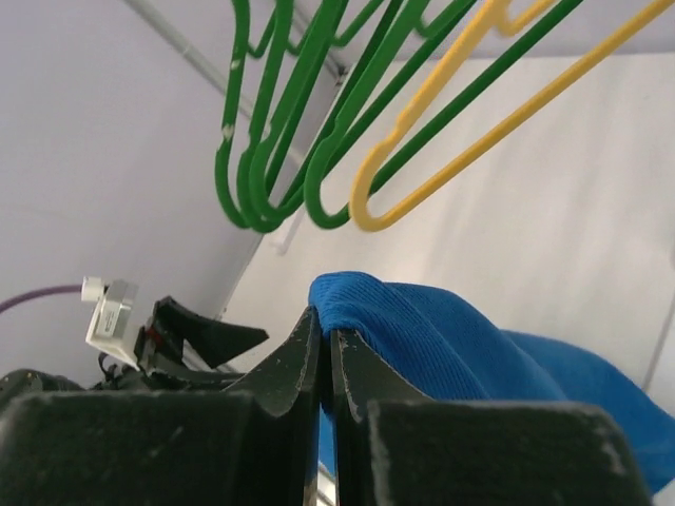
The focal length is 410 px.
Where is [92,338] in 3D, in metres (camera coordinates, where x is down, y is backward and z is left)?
(0.070, -0.348, 0.208)

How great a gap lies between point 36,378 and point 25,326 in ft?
1.376

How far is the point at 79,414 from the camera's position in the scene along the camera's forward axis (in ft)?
0.108

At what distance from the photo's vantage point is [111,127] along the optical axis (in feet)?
2.216

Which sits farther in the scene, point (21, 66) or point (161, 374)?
point (21, 66)

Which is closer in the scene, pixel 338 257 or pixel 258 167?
pixel 258 167

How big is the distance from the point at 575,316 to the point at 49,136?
0.783 m

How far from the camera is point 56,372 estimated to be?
71.6cm

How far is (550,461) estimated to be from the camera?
0.102 feet

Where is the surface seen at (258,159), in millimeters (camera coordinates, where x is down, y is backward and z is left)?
(-73, -311, 59)

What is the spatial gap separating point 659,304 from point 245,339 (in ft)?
1.577

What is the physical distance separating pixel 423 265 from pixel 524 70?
14.78 inches

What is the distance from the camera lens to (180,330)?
0.456 meters

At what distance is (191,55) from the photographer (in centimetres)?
73.9

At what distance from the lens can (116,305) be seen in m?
0.356

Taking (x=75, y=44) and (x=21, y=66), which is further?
(x=75, y=44)

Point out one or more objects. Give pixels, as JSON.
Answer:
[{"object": "yellow hanger", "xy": [360, 207]}]

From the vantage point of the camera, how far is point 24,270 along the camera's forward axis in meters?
0.640
